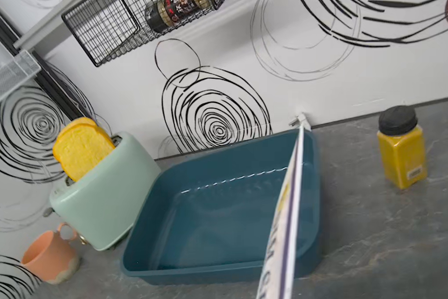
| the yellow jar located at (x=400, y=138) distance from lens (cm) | 37.8 |
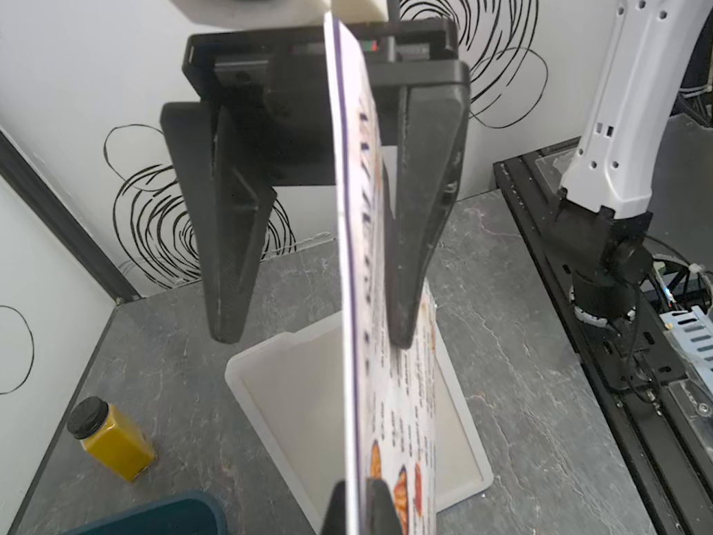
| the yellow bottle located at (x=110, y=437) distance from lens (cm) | 52.9 |
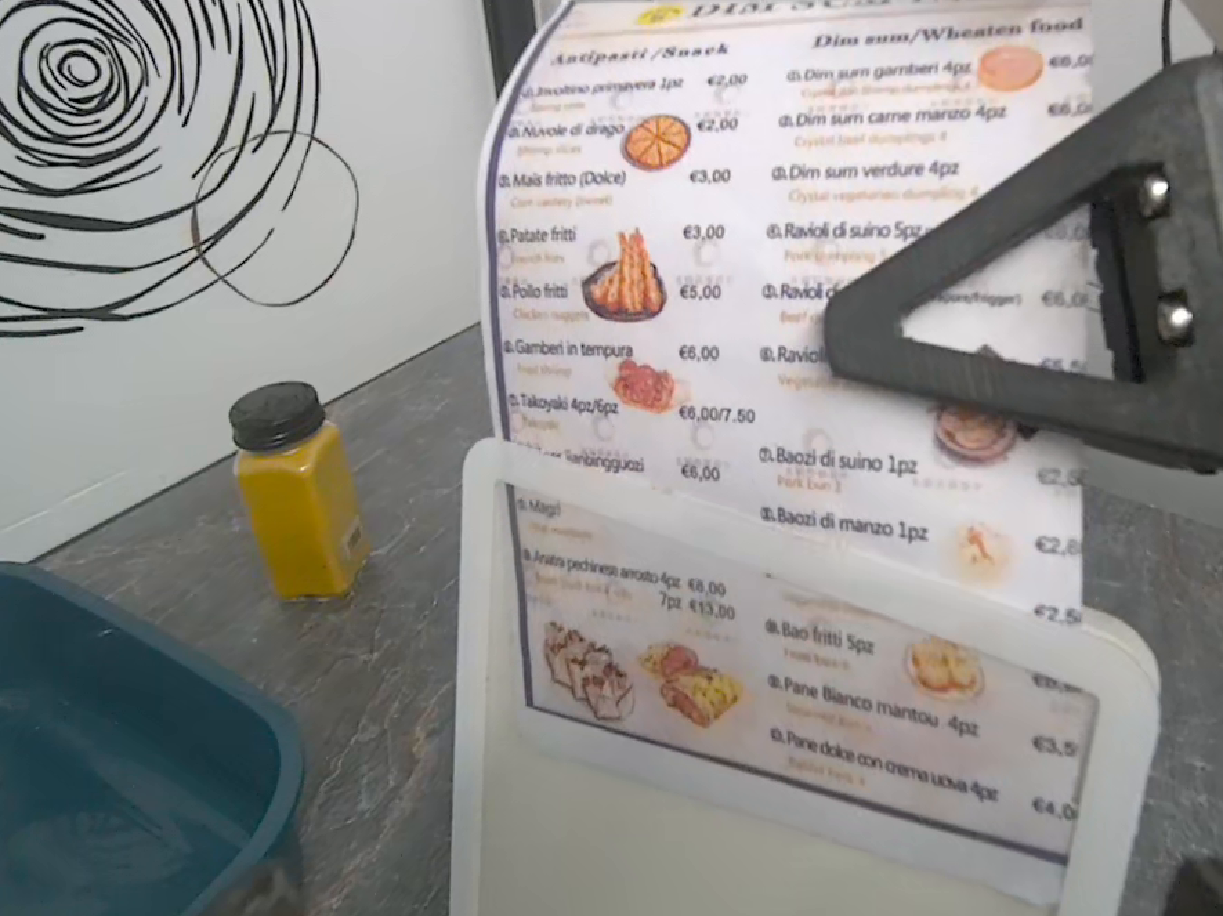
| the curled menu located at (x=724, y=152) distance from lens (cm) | 20.5 |
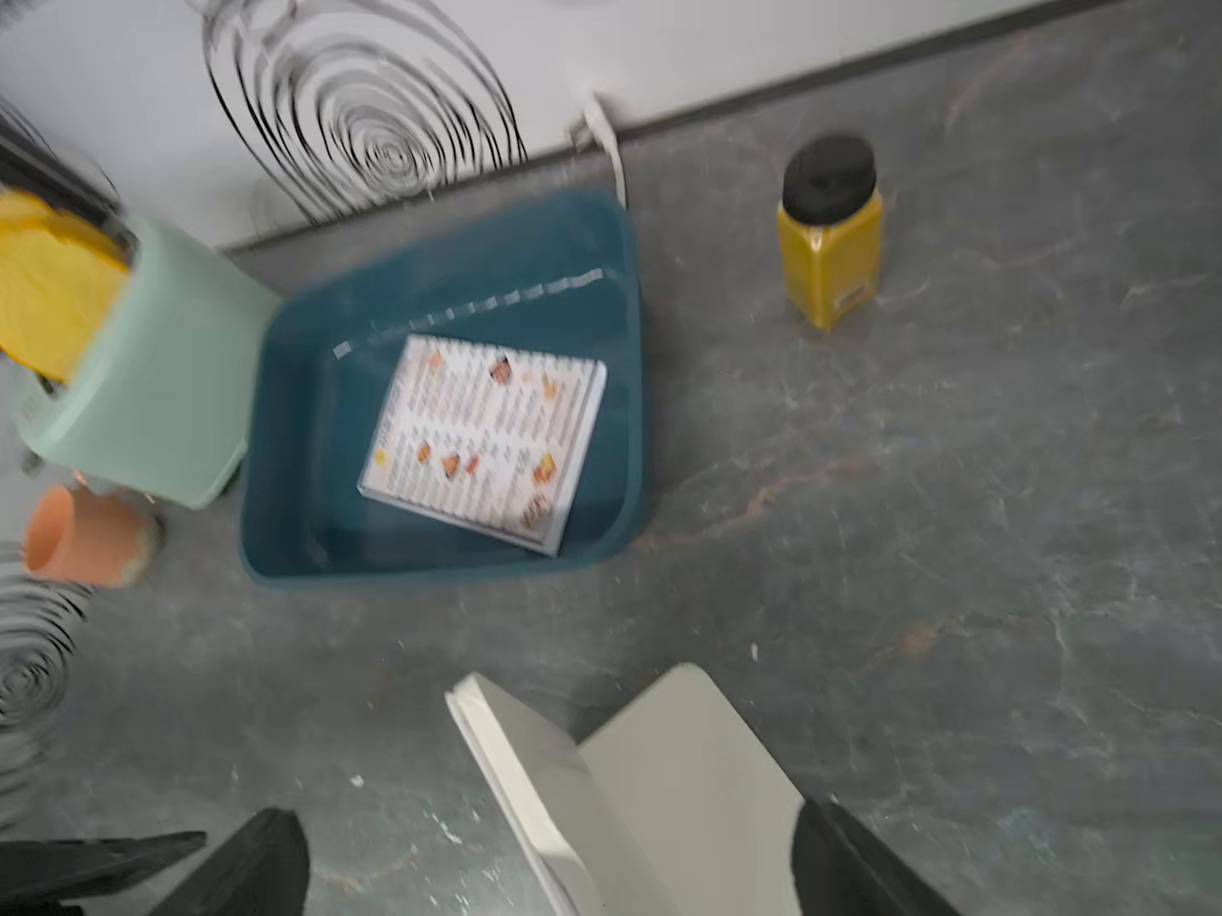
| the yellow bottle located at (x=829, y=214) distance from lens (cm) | 29.1 |
